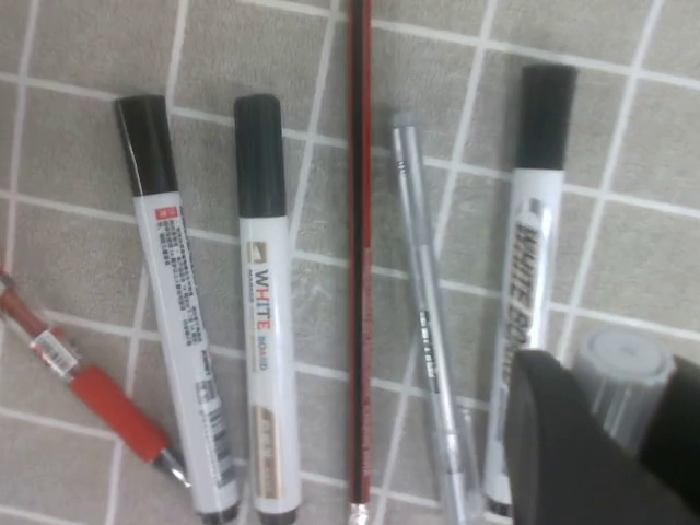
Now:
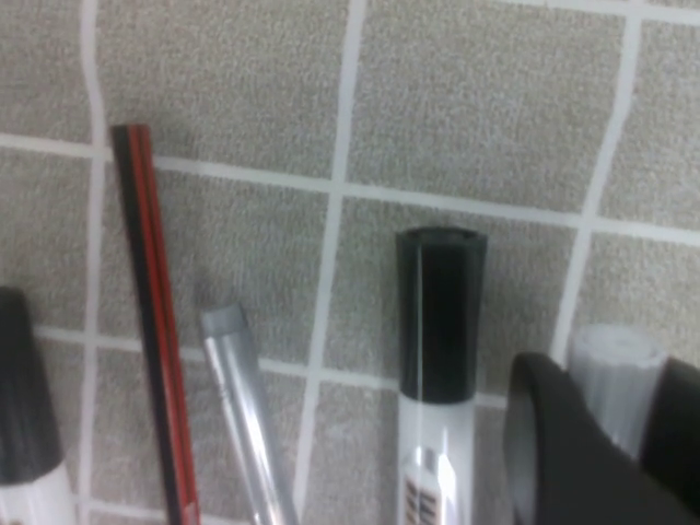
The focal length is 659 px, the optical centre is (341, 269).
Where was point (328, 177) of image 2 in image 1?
[477, 36]
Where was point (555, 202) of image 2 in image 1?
[616, 57]
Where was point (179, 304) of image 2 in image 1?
[372, 116]
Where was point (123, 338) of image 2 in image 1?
[332, 138]
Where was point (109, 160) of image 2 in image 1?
[341, 19]
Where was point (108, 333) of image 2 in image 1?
[323, 134]
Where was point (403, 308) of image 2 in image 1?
[524, 111]
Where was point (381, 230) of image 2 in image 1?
[507, 71]
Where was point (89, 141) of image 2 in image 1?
[328, 7]
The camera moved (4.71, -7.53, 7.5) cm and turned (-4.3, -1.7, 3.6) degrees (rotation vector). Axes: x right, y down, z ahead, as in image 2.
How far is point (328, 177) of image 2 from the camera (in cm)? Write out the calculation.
Same point in image 1: (477, 36)
Lens distortion: small
Corrected for the turn = (477, 36) rotated by (4.3, 1.7, -3.6) degrees = (485, -32)
Disparity in y = -32 - 177 = -209 px
Pixels from centre = -32 - 269 = -301 px
Depth = (focal length × move down - pixels from centre × move ahead) / disparity = (659 × (-7.53) - (-301) × 7.5) / (-209) = (-4962.27 - (-2257.5)) / (-209) = -2704.77 / (-209) = 12.9 cm
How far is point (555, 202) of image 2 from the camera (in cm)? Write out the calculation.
Same point in image 1: (616, 57)
Lens distortion: small
Corrected for the turn = (616, 57) rotated by (4.3, 1.7, -3.6) degrees = (632, -21)
Disparity in y = -21 - 202 = -223 px
Pixels from centre = -21 - 269 = -290 px
Depth = (focal length × move down - pixels from centre × move ahead) / disparity = (659 × (-7.53) - (-290) × 7.5) / (-223) = (-4962.27 - (-2175)) / (-223) = -2787.27 / (-223) = 12.5 cm
